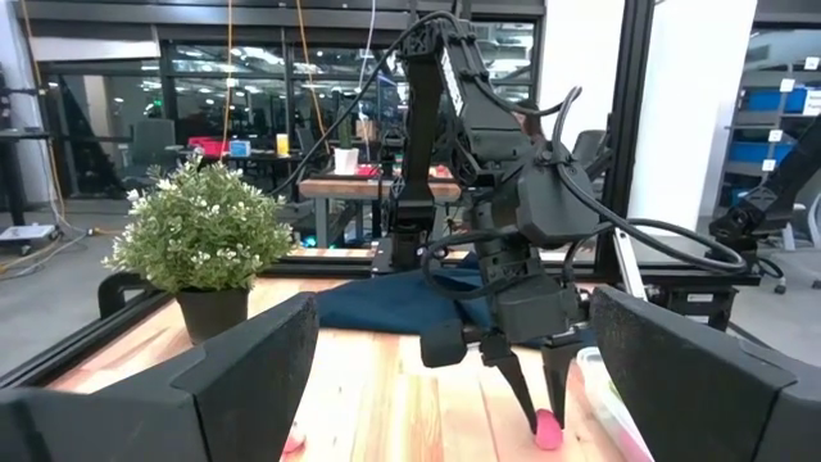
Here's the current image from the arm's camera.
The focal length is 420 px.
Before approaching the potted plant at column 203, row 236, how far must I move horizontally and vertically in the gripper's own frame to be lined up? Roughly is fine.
It's 23 cm to the left and 9 cm down.
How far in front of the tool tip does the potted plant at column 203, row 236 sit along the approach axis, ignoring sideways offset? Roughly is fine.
Still 31 cm.
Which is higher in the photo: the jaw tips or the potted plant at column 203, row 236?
The potted plant at column 203, row 236 is higher in the photo.
